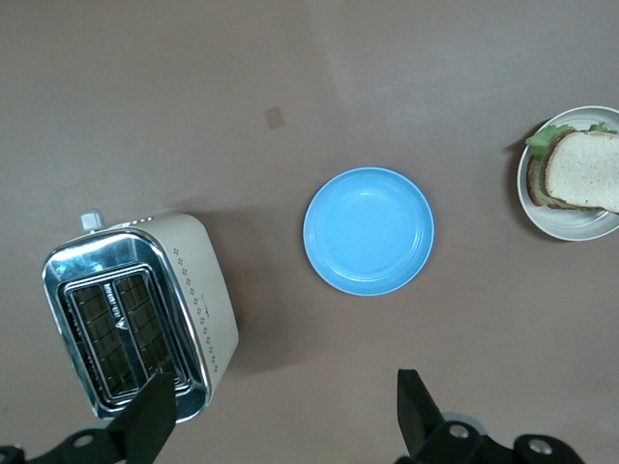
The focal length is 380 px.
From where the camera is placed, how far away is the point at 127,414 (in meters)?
0.117

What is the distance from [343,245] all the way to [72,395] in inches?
21.34

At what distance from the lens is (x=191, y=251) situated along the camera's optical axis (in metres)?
0.497

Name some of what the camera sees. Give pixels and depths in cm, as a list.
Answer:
- plate [565,221]: 58.1 cm

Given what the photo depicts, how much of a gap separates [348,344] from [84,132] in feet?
1.773

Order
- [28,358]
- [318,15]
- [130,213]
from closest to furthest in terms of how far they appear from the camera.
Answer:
1. [318,15]
2. [130,213]
3. [28,358]

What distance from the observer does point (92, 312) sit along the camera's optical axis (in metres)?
0.441

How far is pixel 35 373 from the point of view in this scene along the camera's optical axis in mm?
643

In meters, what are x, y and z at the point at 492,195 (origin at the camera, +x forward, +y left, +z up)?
(0.585, -0.283, 0.063)

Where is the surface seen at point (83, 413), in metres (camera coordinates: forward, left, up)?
(0.654, 0.403, -0.312)

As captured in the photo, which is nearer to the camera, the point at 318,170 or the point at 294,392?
the point at 318,170

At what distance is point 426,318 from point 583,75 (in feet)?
1.440

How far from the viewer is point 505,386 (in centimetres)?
63.5

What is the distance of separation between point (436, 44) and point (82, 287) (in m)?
0.575

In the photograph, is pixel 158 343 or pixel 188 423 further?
pixel 188 423

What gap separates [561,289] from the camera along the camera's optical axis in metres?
0.607

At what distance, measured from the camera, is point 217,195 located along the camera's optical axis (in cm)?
59.1

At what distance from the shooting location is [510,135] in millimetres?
571
